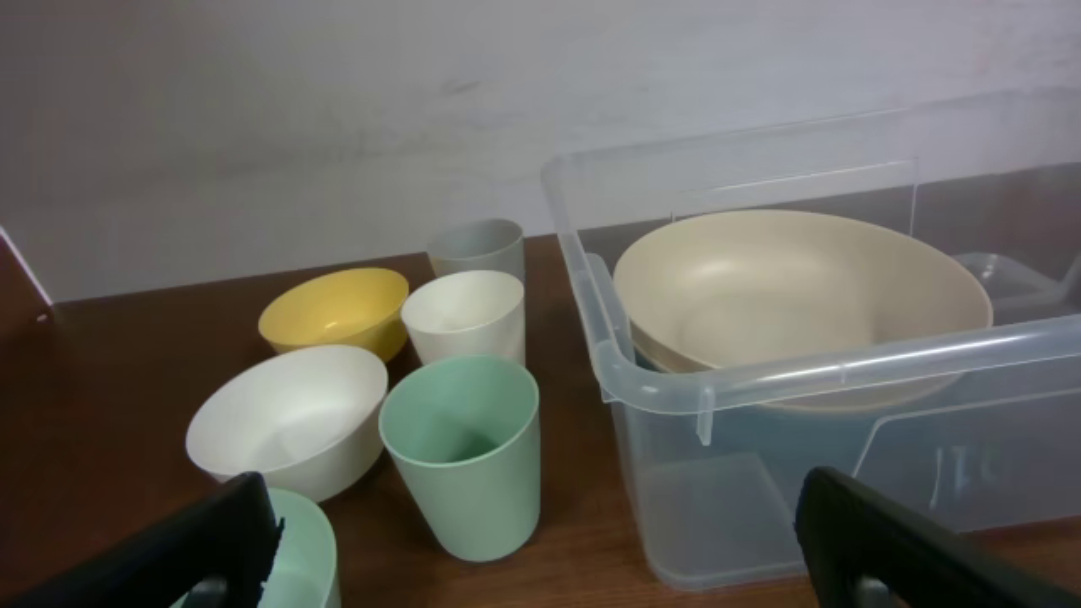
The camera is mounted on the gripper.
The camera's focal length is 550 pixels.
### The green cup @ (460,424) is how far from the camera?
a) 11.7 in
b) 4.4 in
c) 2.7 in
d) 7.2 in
a

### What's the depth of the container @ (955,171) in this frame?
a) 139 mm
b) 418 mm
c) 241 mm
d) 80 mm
b

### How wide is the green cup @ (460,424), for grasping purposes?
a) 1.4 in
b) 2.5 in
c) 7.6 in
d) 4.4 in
b

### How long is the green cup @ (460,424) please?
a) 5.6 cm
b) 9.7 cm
b

